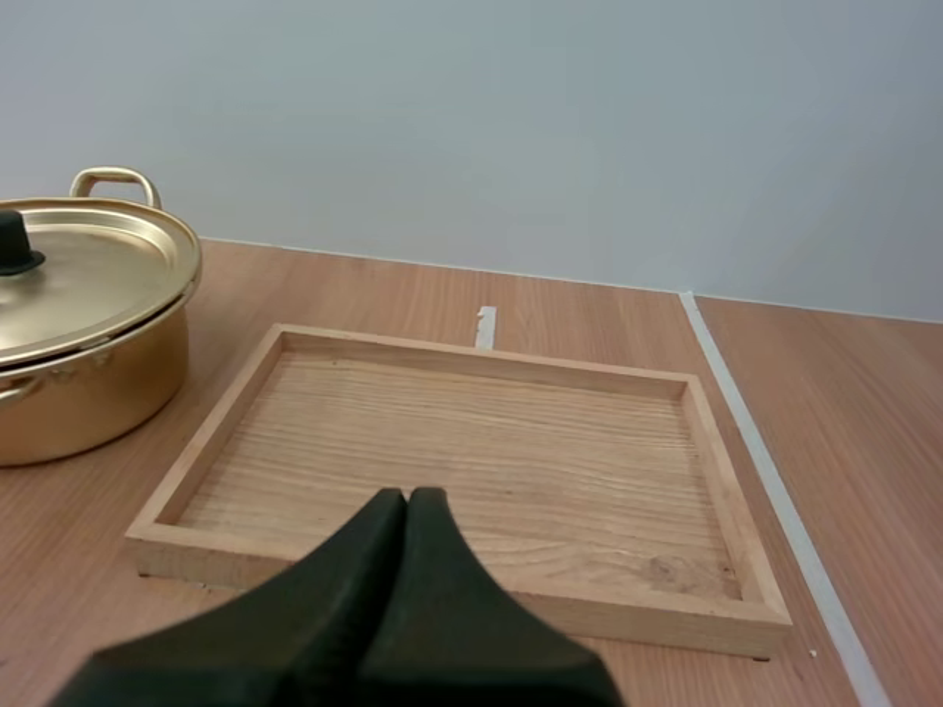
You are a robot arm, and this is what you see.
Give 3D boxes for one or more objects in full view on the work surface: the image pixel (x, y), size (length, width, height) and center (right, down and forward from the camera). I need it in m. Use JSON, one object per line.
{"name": "wooden tray", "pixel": [607, 500], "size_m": [0.255, 0.158, 0.025], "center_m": [0.000, 0.054, 0.285]}

